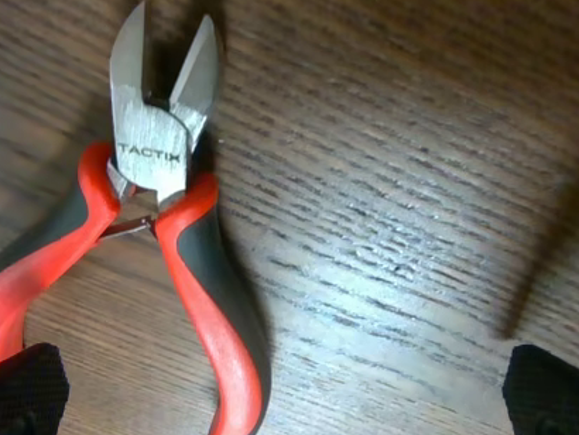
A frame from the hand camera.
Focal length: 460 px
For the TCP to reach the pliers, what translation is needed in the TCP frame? Left: 2.4 centimeters / up: 4.5 centimeters / forward: 0.0 centimeters
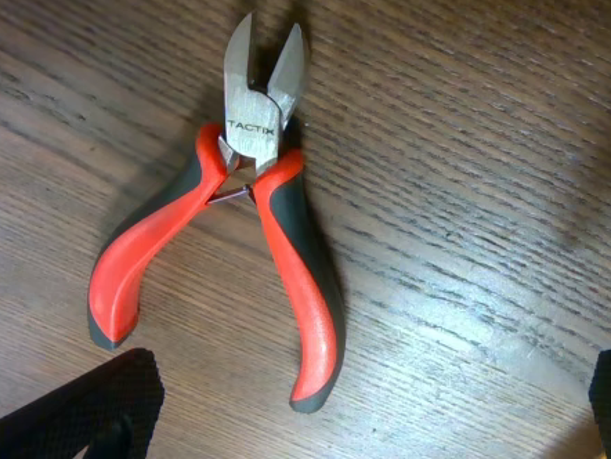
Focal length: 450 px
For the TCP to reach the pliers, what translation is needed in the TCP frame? Left: 2.4 centimeters / up: 5.0 centimeters / forward: 2.3 centimeters
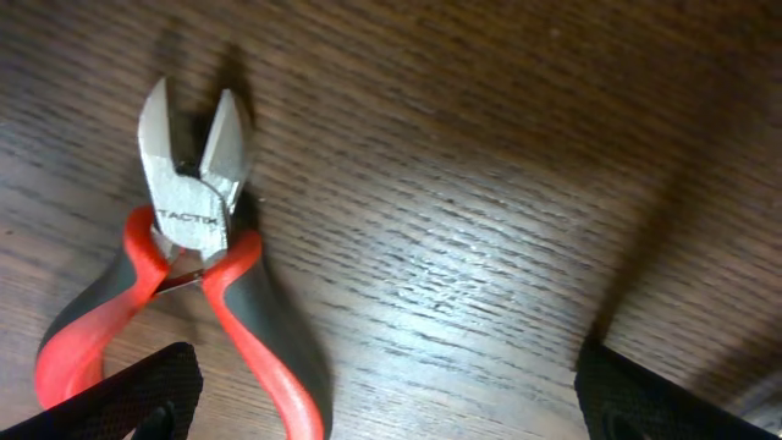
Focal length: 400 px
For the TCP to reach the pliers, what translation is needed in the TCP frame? Left: 3.5 centimeters / up: 4.2 centimeters / back: 1.0 centimeters
